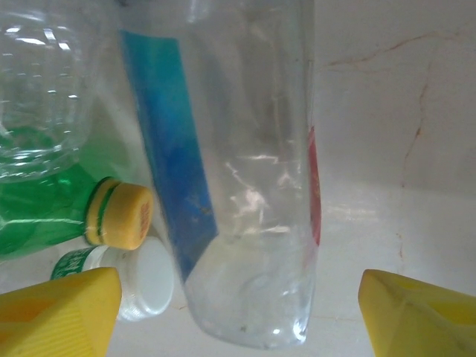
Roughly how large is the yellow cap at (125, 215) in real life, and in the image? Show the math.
Physical size ~ 2.9 cm
Endpoints: (87, 209), (151, 219)
Apparent size = sqrt((151 - 87)**2 + (219 - 209)**2) = 65 px
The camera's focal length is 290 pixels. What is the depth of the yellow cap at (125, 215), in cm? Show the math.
Distance from the camera = focal length * physical size / apparent size = 290 * 2.9 / 65 = 12.9 cm
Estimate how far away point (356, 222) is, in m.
0.14
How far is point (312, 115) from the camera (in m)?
0.12
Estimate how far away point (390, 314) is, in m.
0.08
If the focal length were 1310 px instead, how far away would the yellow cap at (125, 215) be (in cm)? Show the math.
Distance from the camera = focal length * physical size / apparent size = 1310 * 2.9 / 65 = 58.4 cm
